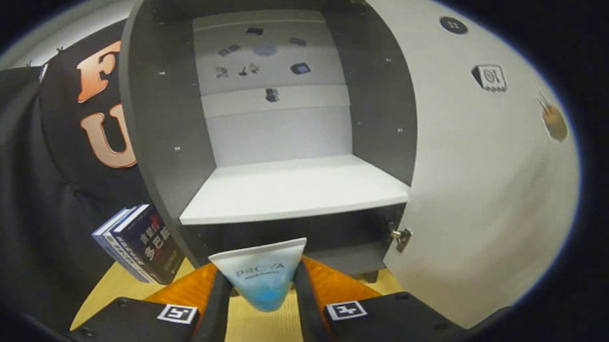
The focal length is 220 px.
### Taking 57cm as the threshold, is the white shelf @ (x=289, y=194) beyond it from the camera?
no

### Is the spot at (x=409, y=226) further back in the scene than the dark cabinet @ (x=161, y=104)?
yes

